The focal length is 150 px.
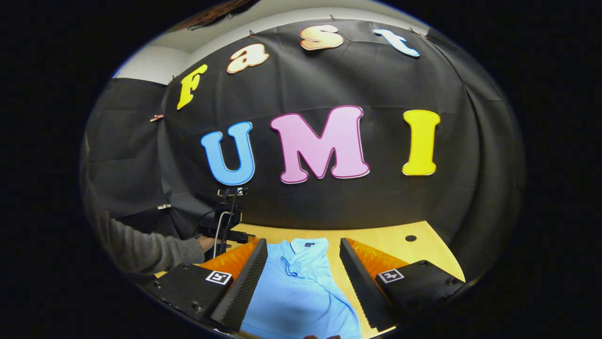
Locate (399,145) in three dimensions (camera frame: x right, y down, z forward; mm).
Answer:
(389, -124, 493)

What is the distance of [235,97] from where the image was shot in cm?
57.6

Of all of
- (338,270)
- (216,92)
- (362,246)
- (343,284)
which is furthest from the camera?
(216,92)

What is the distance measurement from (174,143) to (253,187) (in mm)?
613

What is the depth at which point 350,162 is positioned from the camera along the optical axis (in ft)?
1.853

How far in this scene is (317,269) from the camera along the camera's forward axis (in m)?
0.466

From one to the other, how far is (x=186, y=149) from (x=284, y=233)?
79.5 centimetres

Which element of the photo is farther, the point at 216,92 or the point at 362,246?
the point at 216,92

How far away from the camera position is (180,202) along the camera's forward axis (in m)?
0.755

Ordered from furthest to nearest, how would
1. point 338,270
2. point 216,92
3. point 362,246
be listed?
1. point 216,92
2. point 338,270
3. point 362,246

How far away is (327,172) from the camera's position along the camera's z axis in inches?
23.75

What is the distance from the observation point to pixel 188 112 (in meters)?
0.620

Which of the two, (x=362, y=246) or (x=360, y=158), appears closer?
(x=362, y=246)

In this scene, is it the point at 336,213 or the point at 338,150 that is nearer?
the point at 338,150

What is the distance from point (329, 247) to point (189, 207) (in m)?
0.902

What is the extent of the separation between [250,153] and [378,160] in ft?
1.793

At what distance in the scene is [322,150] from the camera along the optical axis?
572 millimetres

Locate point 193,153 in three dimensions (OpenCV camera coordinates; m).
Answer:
(-0.617, -0.129, 0.697)

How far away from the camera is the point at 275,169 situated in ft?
2.145

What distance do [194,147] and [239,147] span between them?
319 millimetres

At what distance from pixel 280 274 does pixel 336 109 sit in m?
0.742

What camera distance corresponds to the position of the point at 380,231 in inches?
25.23

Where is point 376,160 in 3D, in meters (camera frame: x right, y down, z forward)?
(0.296, -0.057, 0.540)
